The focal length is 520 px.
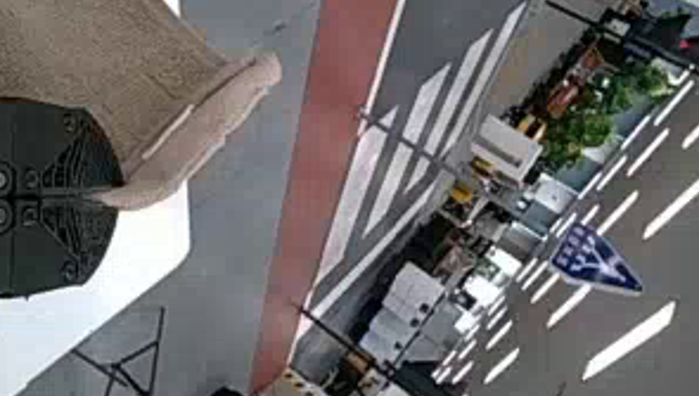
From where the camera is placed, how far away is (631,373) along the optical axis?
4.538 meters

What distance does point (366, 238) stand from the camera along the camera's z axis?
254.05 inches

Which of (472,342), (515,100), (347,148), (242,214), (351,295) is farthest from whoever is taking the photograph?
(472,342)

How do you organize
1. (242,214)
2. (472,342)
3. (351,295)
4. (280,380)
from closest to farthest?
1. (242,214)
2. (280,380)
3. (351,295)
4. (472,342)

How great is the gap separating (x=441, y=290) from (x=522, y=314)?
2555 mm

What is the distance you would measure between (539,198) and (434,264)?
17.018 feet

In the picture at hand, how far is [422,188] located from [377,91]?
12.968 ft

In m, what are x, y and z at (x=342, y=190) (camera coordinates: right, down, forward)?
(-0.072, -0.061, 4.466)

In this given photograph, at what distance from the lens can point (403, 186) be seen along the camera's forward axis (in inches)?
254.19

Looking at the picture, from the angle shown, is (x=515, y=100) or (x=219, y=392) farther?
(x=515, y=100)

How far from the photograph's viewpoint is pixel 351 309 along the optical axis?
8876 millimetres

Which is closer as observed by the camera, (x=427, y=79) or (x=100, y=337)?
(x=100, y=337)

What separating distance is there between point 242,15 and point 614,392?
4.384 metres

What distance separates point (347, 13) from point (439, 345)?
994.0 centimetres

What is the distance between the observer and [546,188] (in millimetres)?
13596

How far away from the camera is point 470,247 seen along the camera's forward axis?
1059.0 cm

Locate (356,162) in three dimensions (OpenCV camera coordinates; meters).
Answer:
(0.048, -0.296, 4.322)

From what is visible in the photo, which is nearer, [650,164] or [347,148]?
[347,148]

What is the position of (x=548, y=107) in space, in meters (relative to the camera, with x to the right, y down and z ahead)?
(3.861, -1.768, 10.520)

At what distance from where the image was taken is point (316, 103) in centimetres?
301.7

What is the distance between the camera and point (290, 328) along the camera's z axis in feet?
19.598

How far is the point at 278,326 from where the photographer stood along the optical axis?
17.778 ft

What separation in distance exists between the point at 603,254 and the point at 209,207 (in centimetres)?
227.7
